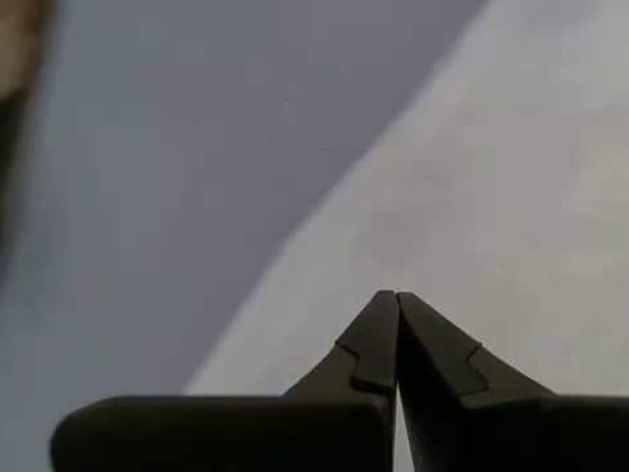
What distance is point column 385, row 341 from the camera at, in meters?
0.074m.
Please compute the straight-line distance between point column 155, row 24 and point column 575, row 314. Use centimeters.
33.5cm.
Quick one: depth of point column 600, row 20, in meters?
0.227m.
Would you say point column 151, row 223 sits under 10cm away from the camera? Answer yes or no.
No.
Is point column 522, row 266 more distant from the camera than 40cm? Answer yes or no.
No.
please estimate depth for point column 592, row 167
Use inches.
8.1in.
